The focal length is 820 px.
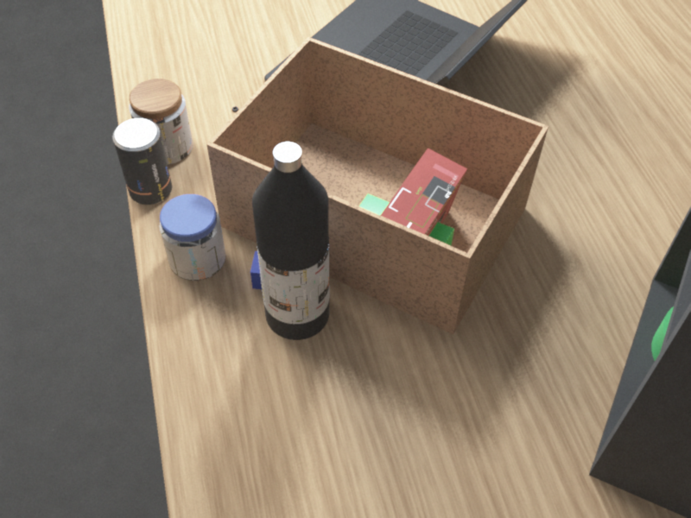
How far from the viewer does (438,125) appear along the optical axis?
1.210 m

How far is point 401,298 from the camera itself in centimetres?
111.1

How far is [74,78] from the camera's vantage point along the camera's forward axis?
2613 millimetres

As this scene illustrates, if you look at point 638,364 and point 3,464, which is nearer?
point 638,364

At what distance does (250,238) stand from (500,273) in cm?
36.6

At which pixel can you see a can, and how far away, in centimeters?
[142, 161], 116.6 centimeters

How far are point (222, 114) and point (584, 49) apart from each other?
0.659 metres

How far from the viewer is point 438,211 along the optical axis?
3.623ft

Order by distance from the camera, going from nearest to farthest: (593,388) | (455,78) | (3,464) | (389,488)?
(389,488) → (593,388) → (455,78) → (3,464)

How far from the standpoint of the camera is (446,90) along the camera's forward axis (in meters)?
1.156

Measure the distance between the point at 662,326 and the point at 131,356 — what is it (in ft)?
4.369

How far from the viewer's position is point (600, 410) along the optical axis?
1044 mm

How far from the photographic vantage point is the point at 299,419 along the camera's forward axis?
1032 millimetres

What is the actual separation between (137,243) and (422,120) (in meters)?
0.456

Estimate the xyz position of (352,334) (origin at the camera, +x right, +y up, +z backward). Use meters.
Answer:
(0.010, -0.102, -1.109)

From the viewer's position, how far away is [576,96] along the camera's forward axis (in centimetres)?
140.5

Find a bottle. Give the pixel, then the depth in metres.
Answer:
(293,246), 0.941 metres

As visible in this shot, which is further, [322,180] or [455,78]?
[455,78]

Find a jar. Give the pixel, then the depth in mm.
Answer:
(165, 114), 1214 mm

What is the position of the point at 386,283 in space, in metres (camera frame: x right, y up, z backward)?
(0.055, -0.033, -1.104)
